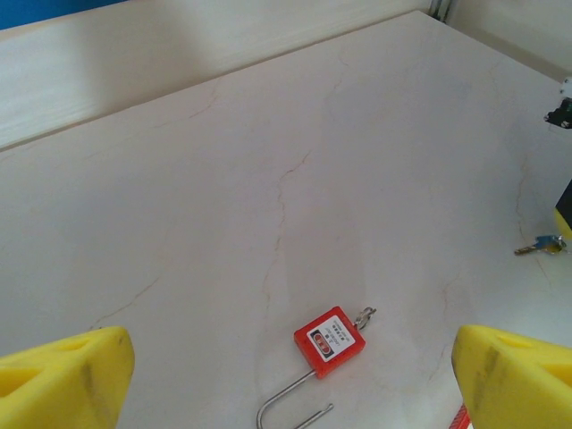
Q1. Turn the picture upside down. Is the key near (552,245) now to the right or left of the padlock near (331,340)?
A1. left

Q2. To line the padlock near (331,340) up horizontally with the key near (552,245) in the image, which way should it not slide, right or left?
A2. left

